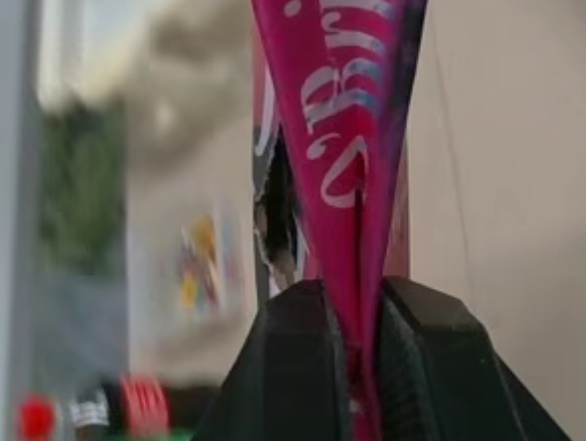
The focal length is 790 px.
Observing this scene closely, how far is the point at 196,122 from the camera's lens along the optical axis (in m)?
0.653

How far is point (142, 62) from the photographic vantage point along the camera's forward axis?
606 mm

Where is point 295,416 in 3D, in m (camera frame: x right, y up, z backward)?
(0.000, -0.017, -0.066)

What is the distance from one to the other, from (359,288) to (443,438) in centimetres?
2.5

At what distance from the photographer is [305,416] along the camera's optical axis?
0.218 feet

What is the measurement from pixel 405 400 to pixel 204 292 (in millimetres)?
536

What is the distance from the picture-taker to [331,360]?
7.3 centimetres

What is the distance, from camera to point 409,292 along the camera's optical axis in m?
0.085

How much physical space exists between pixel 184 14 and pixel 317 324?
1.777ft

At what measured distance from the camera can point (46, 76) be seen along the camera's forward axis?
2.261ft

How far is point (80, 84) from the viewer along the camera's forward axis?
26.02 inches

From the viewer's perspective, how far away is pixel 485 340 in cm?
7.5

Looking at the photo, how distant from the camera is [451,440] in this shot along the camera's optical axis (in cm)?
6.5

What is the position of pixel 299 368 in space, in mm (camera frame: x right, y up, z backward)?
(1, -14, -72)

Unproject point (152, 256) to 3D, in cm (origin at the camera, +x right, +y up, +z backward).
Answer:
(-12.0, -3.1, -67.0)
